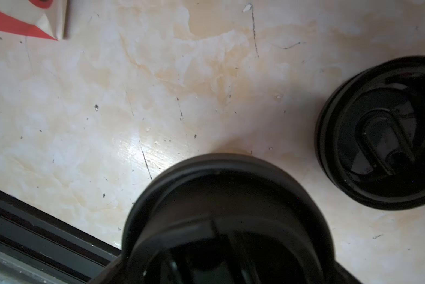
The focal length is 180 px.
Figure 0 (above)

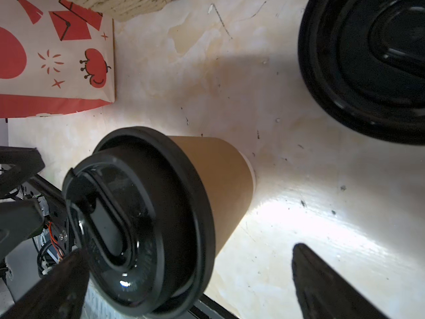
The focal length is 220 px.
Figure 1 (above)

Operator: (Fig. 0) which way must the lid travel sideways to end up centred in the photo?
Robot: Left.
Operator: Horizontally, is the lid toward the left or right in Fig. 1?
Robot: Left.
